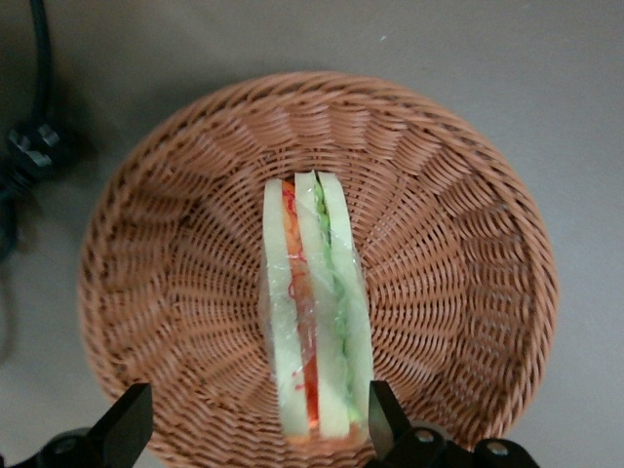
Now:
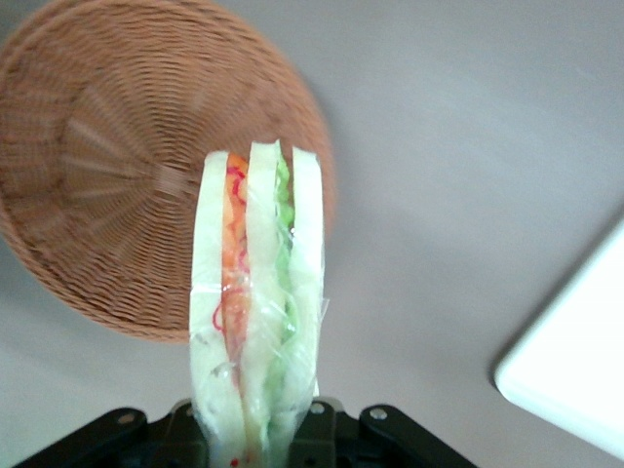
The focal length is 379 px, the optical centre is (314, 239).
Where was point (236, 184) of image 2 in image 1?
moved
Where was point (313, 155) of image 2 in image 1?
moved
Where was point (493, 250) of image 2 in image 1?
out of view
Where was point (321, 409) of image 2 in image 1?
on the gripper
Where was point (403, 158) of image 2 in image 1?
[590, 326]
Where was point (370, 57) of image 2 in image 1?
[591, 207]
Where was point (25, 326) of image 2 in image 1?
[44, 423]
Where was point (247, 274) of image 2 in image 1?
moved
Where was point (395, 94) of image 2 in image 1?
[606, 254]
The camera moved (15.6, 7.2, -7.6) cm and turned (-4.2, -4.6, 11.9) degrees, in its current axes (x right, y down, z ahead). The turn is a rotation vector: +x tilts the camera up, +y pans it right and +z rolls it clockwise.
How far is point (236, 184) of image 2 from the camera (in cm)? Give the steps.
In image 1: it moved, so can't triangulate
Depth ≈ 11.6 cm
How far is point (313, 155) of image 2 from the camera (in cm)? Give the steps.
In image 1: it moved, so can't triangulate
Depth ≈ 12.7 cm
